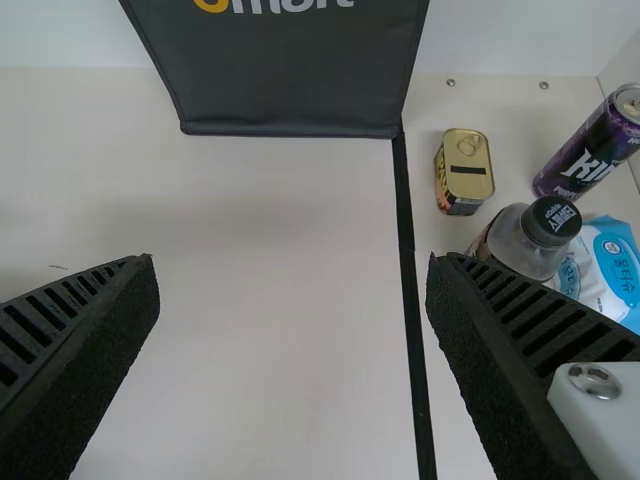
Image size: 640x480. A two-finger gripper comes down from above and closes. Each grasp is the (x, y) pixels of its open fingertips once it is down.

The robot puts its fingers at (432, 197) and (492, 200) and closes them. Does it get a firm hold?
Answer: Yes

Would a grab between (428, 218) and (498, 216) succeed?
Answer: No

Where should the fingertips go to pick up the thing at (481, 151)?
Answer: [[425, 181], [492, 213]]

